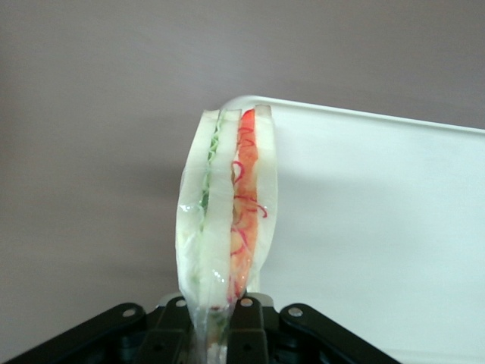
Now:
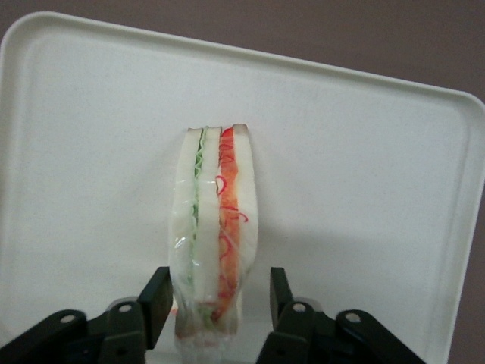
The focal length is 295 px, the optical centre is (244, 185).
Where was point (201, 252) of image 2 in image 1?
moved
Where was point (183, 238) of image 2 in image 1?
moved
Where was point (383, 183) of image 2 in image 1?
out of view
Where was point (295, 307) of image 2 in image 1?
on the gripper
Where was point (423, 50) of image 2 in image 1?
out of view
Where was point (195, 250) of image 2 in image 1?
moved
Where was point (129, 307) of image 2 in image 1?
on the gripper
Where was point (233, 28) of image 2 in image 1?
[393, 96]
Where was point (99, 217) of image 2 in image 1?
[280, 251]
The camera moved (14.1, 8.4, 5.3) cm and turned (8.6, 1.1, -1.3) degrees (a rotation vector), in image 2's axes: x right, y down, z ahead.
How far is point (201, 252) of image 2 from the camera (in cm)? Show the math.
In image 1: it moved, so can't triangulate
Depth ≈ 14.4 cm
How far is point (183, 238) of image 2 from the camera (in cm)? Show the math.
In image 1: it moved, so can't triangulate
Depth ≈ 14.7 cm
